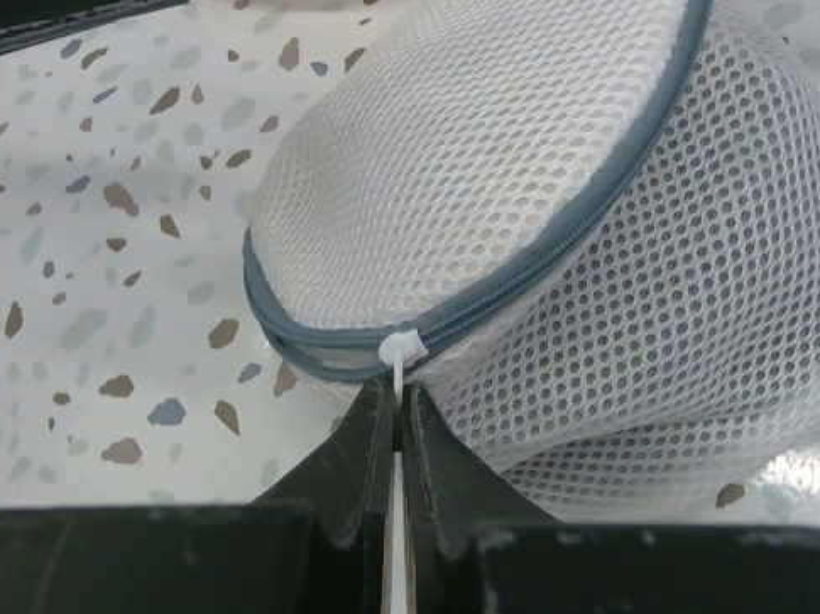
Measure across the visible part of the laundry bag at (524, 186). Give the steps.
True size ≈ 17.7 cm
Opposite edges: (407, 14), (725, 482)
Apparent size = sqrt((725 - 407)^2 + (482 - 14)^2) = 566 px
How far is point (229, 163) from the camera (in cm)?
32.7
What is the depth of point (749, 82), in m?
0.16
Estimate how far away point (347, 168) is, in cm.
18.3
